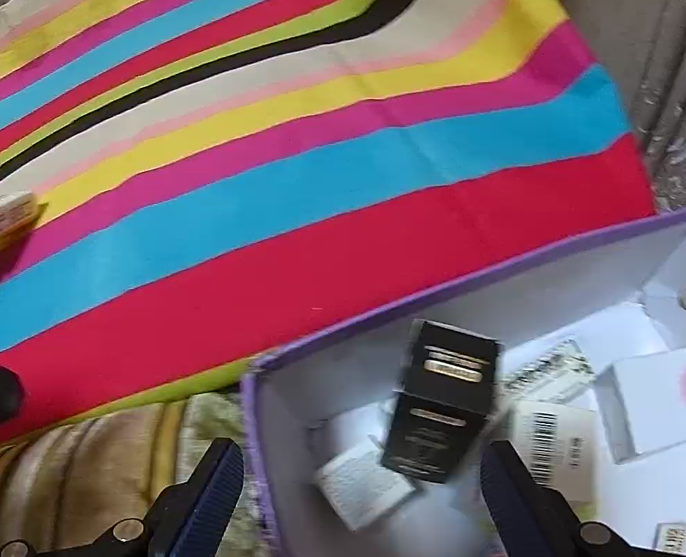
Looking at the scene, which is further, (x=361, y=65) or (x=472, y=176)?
(x=361, y=65)

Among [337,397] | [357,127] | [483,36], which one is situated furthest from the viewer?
[483,36]

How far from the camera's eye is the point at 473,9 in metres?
0.31

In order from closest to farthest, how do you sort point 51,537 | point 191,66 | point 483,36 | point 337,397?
1. point 51,537
2. point 337,397
3. point 483,36
4. point 191,66

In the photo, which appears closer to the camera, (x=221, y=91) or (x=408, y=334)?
(x=408, y=334)

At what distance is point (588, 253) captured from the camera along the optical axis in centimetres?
20.7

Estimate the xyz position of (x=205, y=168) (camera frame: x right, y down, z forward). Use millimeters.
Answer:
(-91, -75, 272)

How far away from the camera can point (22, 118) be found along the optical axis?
41.0 cm

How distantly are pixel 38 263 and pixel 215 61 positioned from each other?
10.13 inches

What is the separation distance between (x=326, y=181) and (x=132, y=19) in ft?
1.46

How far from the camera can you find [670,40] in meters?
0.57

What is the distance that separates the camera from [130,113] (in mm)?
345

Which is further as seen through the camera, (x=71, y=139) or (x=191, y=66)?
(x=191, y=66)

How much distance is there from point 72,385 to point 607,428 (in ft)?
1.07

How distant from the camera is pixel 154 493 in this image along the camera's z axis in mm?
129

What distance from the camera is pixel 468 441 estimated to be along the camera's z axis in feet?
0.53

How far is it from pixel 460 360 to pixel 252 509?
10.0 centimetres

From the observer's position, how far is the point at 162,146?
297 mm

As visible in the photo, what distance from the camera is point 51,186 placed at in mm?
300

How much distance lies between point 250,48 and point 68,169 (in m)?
0.21

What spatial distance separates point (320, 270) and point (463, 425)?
0.328ft

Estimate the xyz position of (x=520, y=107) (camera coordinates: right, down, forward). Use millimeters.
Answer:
(128, -130, 282)

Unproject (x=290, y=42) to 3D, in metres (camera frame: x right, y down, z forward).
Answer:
(-0.053, -0.237, 0.382)
